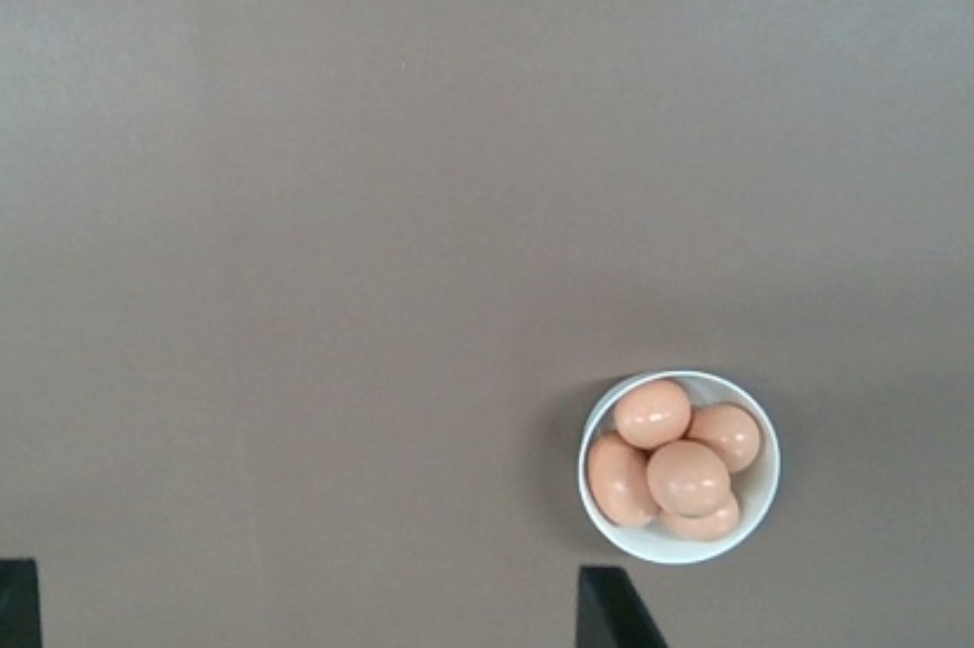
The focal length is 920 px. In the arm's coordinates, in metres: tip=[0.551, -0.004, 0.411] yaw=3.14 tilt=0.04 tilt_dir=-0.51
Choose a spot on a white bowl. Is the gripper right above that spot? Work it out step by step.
White bowl: at (651, 542)
Going straight down, the gripper lands at: (375, 283)
Error right in the image ≈ 0.162 m
Error up in the image ≈ -0.153 m
Image right, in the arm's axes = (cos(yaw), sin(yaw)) = (cos(3.14), sin(3.14)) = (-1.000, 0.002)
Image up, in the arm's axes = (-sin(yaw), cos(yaw)) = (-0.002, -1.000)
Move = error right * image right + error up * image up = 0.162 * (-1.000, 0.002) + (-0.153) * (-0.002, -1.000) = (-0.162, 0.153) m
New position = tip + move = (0.551, -0.004) + (-0.162, 0.153) = (0.389, 0.149) m
Distance to move = sqrt((-0.162)^2 + 0.153^2) = 0.223 m
Lined up (within 0.02 m)? 0.223 >= 0.02, so no
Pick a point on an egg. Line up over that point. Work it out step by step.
Egg: at (615, 467)
Going straight down, the gripper lands at: (375, 283)
Error right in the image ≈ 0.141 m
Error up in the image ≈ -0.107 m
Image right, in the arm's axes = (cos(yaw), sin(yaw)) = (cos(3.14), sin(3.14)) = (-1.000, 0.002)
Image up, in the arm's axes = (-sin(yaw), cos(yaw)) = (-0.002, -1.000)
Move = error right * image right + error up * image up = 0.141 * (-1.000, 0.002) + (-0.107) * (-0.002, -1.000) = (-0.141, 0.107) m
New position = tip + move = (0.551, -0.004) + (-0.141, 0.107) = (0.410, 0.103) m
Distance to move = sqrt((-0.141)^2 + 0.107^2) = 0.177 m
Lined up already (within 0.02 m)? 0.177 >= 0.02, so no
